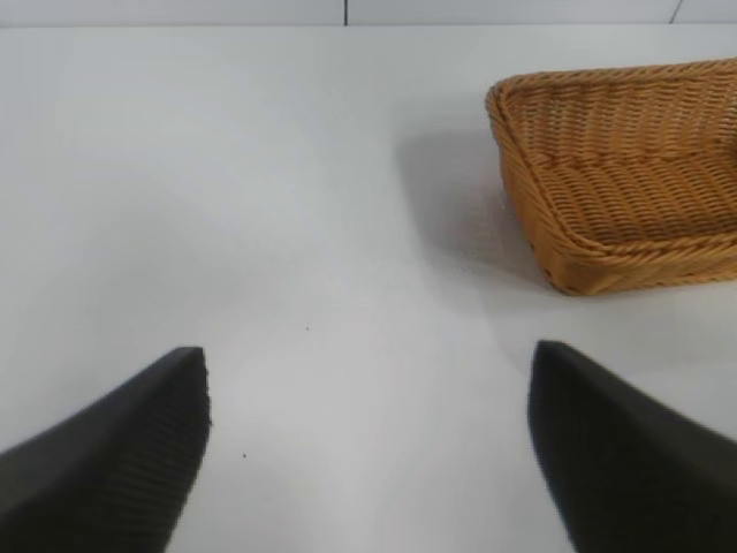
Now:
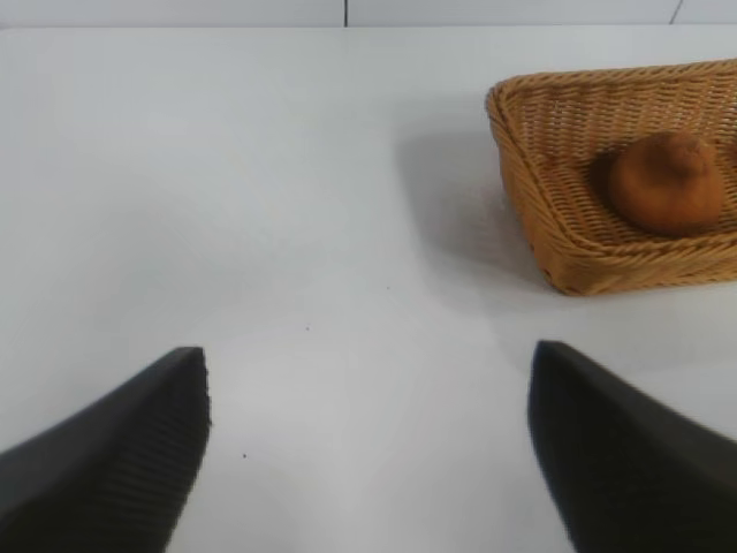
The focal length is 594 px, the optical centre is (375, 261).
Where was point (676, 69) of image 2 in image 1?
[676, 68]
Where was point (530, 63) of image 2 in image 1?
[530, 63]
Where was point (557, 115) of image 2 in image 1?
[558, 115]
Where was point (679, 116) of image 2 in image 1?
[680, 116]
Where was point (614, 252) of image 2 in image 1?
[614, 252]
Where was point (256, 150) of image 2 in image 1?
[255, 150]
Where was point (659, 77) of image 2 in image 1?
[659, 77]
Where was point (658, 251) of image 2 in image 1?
[658, 251]
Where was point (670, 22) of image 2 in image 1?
[670, 21]
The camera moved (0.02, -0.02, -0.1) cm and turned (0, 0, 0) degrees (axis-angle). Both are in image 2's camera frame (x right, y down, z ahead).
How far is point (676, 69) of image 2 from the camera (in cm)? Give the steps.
Match in image 1: (676, 68)
Lens distortion: small
With the camera's turn undone = (676, 68) rotated by (0, 0, 0) degrees = (676, 68)
Disparity in y = 68 - 69 = -1 px, too small to triangulate
Estimated depth ~ 49.2 cm
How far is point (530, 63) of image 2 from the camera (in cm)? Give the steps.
Match in image 1: (530, 63)
Lens distortion: small
With the camera's turn undone = (530, 63) rotated by (0, 0, 0) degrees = (530, 63)
Disparity in x = 530 - 530 = 0 px, too small to triangulate
Estimated depth ~ 64.6 cm
